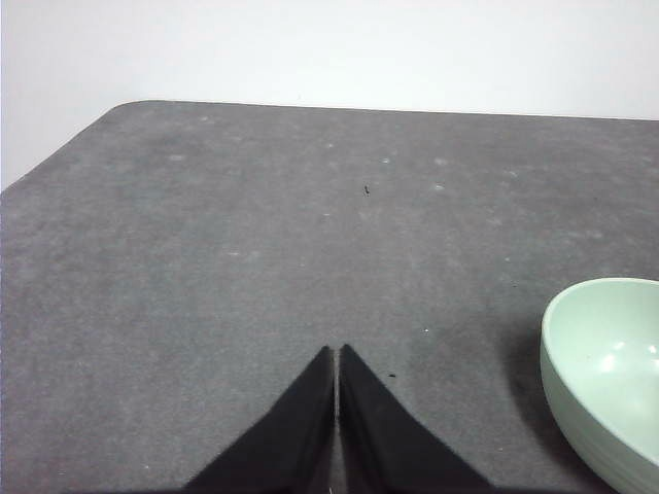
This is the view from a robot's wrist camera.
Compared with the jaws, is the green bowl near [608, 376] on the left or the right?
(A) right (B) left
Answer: (A)
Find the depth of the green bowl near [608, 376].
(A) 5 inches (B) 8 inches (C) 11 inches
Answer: (C)
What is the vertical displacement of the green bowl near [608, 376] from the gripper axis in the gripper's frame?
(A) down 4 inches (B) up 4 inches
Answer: (A)
